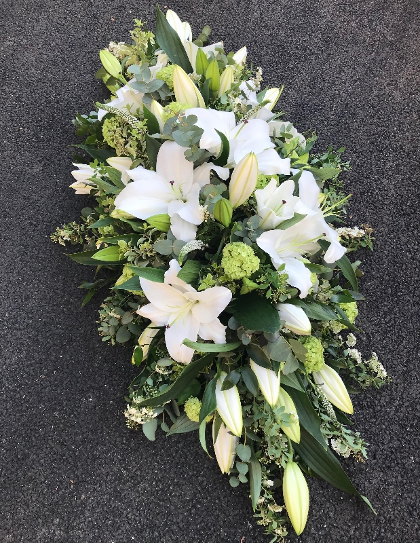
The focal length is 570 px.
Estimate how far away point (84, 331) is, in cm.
118.1
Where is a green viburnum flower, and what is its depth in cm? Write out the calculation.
Pixel: (239, 260)
Edges: (225, 246), (251, 273)
Size in pixels = √((251 - 225)² + (273 - 246)²) = 37 px
Real size ≈ 5.6 cm
Depth = focal length × real size / size in pixels = 570 × 5.6 / 37 = 86.3 cm
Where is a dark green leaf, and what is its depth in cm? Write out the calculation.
Pixel: (325, 464)
Edges: (300, 440), (374, 512)
Size in pixels = √((374 - 300)² + (512 - 440)²) = 103 px
Real size ≈ 18.6 cm
Depth = focal length × real size / size in pixels = 570 × 18.6 / 103 = 102.9 cm
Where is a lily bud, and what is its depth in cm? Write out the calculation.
Pixel: (296, 496)
Edges: (290, 461), (299, 535)
Size in pixels = √((299 - 290)² + (535 - 461)²) = 75 px
Real size ≈ 13.1 cm
Depth = focal length × real size / size in pixels = 570 × 13.1 / 75 = 99.6 cm
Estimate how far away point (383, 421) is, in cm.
114.3
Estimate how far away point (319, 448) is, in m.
1.02
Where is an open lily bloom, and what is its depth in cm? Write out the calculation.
Pixel: (184, 312)
Edges: (140, 278), (225, 342)
Size in pixels = √((225 - 140)² + (342 - 278)²) = 106 px
Real size ≈ 16.7 cm
Depth = focal length × real size / size in pixels = 570 × 16.7 / 106 = 89.8 cm
